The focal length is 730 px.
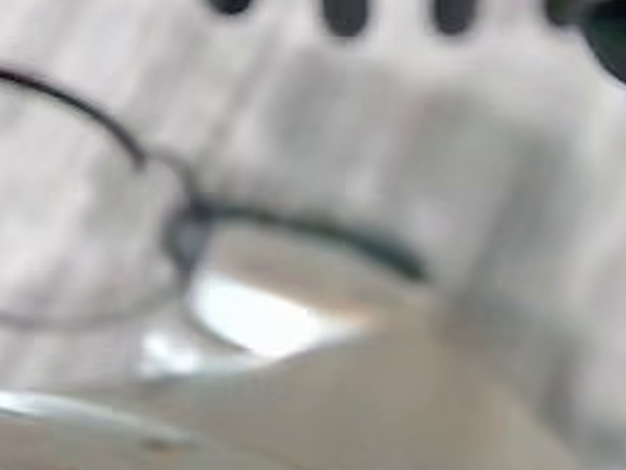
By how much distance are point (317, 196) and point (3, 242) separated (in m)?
0.217

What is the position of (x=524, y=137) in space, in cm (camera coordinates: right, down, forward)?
(16.3, -7.4, 54.6)

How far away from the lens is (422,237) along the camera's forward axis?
21.26 inches

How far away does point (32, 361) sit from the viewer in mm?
525

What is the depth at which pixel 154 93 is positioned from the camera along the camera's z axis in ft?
1.745

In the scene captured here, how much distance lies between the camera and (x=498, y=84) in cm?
54.6

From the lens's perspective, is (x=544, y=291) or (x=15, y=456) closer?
(x=15, y=456)

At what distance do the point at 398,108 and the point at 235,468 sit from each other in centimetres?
43.4

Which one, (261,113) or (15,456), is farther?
(261,113)

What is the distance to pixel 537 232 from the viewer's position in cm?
54.5

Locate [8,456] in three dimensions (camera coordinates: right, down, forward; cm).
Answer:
(-4.8, 3.5, 12.5)

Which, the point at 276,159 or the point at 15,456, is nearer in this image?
the point at 15,456

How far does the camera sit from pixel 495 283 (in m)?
0.542

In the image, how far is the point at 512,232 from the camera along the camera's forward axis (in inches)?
21.41

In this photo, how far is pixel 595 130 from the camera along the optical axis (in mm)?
549

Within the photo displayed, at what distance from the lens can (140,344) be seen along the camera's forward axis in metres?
0.527

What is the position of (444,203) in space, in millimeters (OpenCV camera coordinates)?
(100, -24, 542)

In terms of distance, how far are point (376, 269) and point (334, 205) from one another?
0.181 feet

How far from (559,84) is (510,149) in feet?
0.214

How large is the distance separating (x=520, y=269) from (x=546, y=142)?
0.099 meters

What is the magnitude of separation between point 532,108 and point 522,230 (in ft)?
0.307
